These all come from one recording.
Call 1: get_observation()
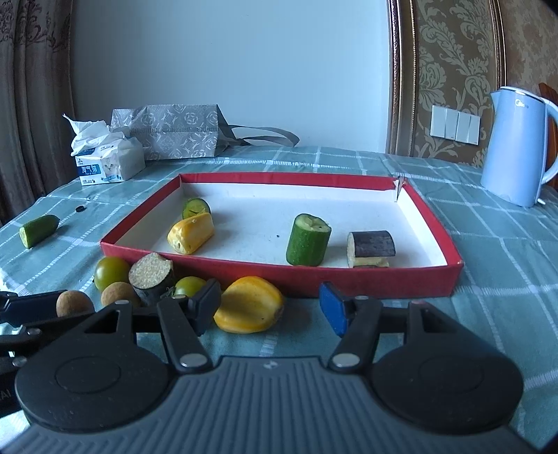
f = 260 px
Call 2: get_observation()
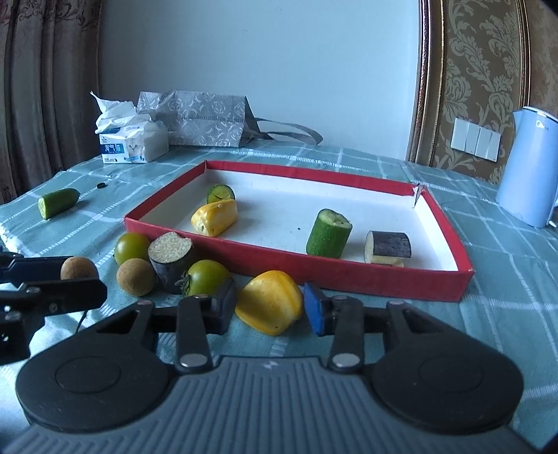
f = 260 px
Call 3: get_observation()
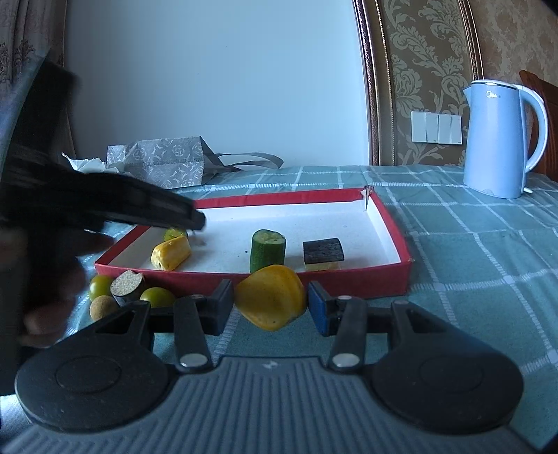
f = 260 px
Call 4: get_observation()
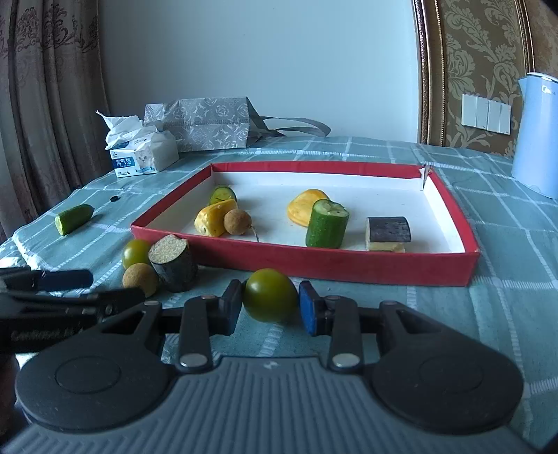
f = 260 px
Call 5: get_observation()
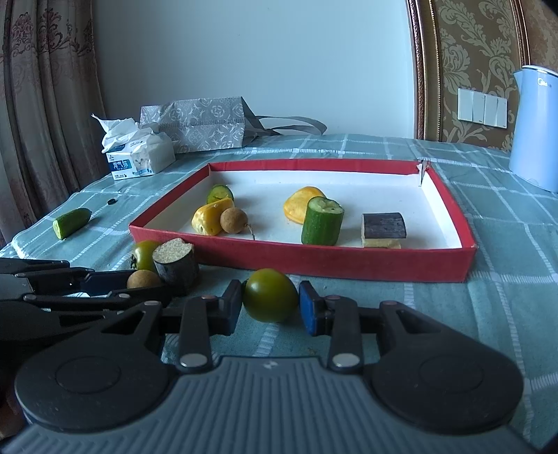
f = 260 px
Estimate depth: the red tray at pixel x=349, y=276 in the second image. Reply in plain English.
The red tray at pixel x=349, y=276 in the second image sits about 7.2 inches away.

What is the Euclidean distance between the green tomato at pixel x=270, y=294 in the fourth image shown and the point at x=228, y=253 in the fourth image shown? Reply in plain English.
Roughly 3.2 inches.

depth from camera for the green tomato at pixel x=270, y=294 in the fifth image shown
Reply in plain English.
Looks like 5.2 inches.

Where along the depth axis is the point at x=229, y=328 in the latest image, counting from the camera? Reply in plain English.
It's about 3.6 inches away.

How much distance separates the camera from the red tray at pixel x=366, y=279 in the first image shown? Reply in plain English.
About 6.8 inches from the camera.

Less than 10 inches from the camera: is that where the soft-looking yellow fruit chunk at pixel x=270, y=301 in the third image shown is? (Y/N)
Y

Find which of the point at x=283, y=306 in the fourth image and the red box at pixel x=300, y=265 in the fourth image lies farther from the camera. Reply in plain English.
The red box at pixel x=300, y=265 in the fourth image is further.

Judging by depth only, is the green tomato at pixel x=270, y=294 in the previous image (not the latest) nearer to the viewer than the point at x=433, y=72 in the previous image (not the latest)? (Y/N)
Y

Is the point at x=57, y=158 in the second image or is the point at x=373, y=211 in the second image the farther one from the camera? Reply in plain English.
I'd go with the point at x=57, y=158 in the second image.

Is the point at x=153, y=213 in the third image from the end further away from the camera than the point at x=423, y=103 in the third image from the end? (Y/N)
N

